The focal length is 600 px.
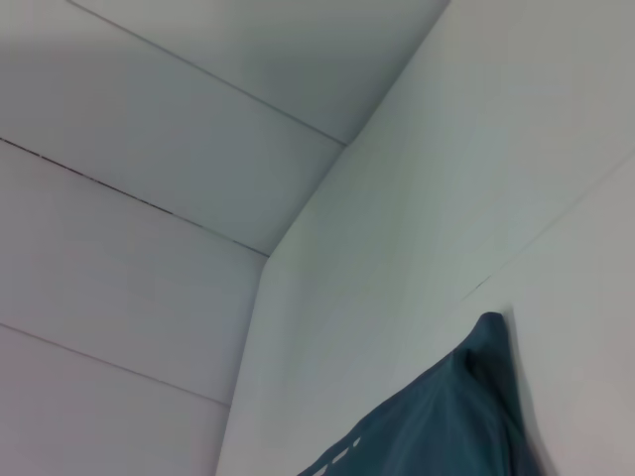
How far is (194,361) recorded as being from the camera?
114.3cm

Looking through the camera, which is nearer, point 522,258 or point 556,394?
point 556,394

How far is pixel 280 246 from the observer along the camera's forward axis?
4.210 ft

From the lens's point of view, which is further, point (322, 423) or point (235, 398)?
point (235, 398)

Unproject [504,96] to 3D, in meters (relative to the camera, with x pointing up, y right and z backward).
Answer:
(0.148, 0.185, -0.620)

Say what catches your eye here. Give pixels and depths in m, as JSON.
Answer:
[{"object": "shirt", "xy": [466, 407], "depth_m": 0.454}]

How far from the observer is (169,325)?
3.795 feet

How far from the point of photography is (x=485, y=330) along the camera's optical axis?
461mm

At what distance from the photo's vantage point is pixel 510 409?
0.403 metres

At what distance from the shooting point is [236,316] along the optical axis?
124.1 centimetres

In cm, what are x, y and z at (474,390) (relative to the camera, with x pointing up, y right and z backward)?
(-10.7, 10.8, -43.2)

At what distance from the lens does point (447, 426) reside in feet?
1.530

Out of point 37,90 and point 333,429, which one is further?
point 37,90

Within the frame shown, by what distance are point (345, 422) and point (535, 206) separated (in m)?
0.309

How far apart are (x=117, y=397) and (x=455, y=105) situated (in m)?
0.739

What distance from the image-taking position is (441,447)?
0.468m

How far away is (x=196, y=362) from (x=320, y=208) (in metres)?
0.375

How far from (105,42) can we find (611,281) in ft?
2.929
